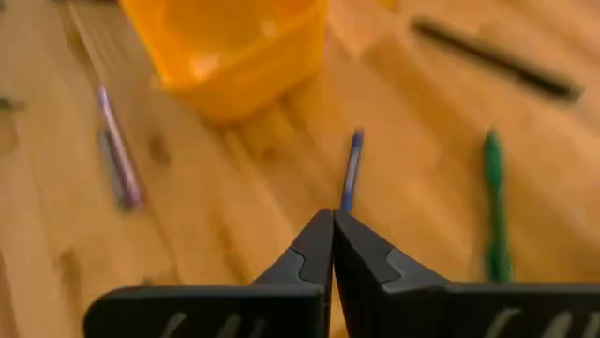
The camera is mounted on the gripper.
On a slide of this picture viewed from its printed side, which way from the green pen at x=495, y=203 is the blue pen at x=350, y=169, right or left?
left
Would taping a card over the right half of the image leave the green pen at x=495, y=203 mostly uncovered?
no
